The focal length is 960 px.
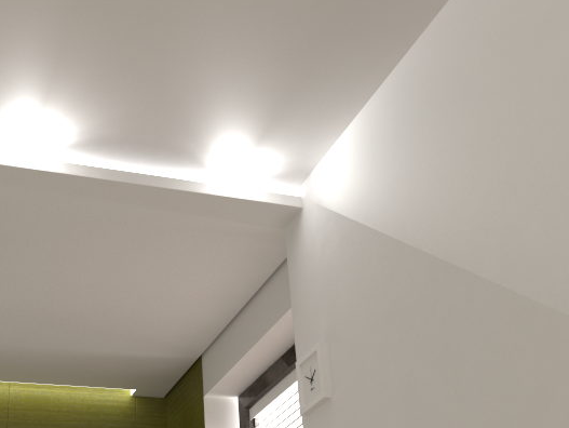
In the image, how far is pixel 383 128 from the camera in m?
2.81

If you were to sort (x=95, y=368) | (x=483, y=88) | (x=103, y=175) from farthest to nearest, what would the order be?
(x=95, y=368), (x=103, y=175), (x=483, y=88)

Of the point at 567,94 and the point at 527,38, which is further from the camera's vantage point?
the point at 527,38

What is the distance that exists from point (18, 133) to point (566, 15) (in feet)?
5.40

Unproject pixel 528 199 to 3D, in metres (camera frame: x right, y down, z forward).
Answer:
(0.54, -0.03, 2.14)

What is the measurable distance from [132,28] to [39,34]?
0.25 metres

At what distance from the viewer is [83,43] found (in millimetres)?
2591

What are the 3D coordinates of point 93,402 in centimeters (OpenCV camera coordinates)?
(-95, 94, 471)

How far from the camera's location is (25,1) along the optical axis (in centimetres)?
243

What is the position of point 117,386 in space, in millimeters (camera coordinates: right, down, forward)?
(-825, 849, 4668)

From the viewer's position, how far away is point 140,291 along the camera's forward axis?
148 inches

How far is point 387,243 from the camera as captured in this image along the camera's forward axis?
2.70 meters

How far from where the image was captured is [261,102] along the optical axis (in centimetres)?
289

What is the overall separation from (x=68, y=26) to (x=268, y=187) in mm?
1024

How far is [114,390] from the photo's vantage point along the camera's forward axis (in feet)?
15.7

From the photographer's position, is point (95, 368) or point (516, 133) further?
point (95, 368)

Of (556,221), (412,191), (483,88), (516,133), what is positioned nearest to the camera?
(556,221)

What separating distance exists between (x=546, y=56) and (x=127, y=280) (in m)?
2.01

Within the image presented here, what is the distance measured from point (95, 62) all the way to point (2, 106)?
1.14 feet

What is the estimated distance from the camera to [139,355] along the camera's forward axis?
4.34 m

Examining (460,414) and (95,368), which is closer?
(460,414)

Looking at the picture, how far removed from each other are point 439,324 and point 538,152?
519 mm

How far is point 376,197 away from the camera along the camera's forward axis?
9.18 feet
